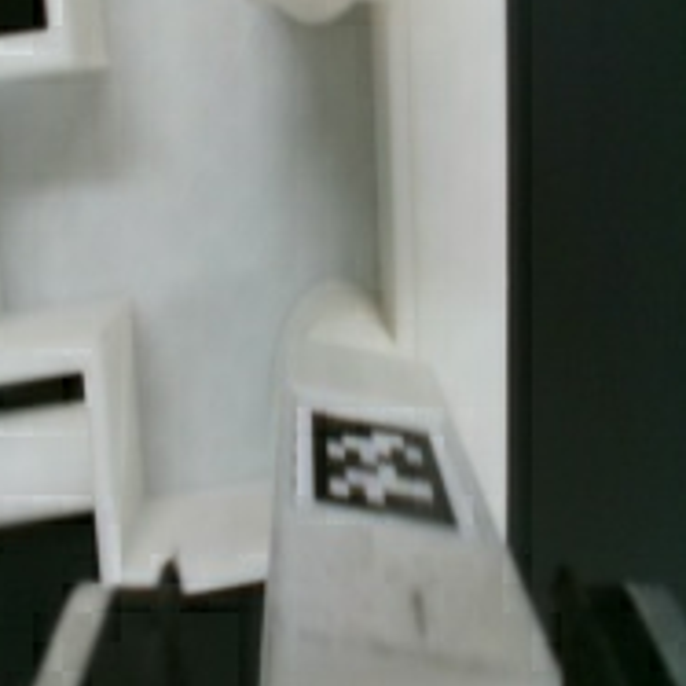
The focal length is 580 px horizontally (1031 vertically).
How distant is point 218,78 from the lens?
142mm

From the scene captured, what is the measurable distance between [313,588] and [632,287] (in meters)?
0.129

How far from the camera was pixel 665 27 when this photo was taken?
15.3 cm

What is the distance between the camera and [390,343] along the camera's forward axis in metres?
0.131

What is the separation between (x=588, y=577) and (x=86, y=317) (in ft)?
0.474

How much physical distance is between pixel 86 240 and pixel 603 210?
136 millimetres

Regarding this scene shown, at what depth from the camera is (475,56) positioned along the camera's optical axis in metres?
0.121

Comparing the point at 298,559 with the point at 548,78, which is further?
the point at 548,78

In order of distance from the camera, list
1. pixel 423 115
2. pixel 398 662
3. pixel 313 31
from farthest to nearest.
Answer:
1. pixel 313 31
2. pixel 423 115
3. pixel 398 662

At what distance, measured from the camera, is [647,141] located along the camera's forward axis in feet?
0.515

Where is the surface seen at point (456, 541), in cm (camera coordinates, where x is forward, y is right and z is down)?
(7.8, 1.5, 1.5)

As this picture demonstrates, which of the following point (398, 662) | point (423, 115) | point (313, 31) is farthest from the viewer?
point (313, 31)

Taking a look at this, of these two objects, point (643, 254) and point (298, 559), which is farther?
point (643, 254)

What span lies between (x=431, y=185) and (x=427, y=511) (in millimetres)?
54

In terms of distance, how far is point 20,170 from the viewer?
5.53 inches

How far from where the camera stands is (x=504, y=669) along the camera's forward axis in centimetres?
6.6

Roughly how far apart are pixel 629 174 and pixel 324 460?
113 mm

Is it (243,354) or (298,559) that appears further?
(243,354)

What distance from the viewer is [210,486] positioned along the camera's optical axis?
0.156 m

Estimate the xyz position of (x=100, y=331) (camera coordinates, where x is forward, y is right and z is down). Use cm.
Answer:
(12.5, -5.3, -0.1)

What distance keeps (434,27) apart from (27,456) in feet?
0.350

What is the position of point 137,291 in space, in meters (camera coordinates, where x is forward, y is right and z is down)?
(0.147, -0.053, -0.007)

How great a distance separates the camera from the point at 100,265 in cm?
14.6
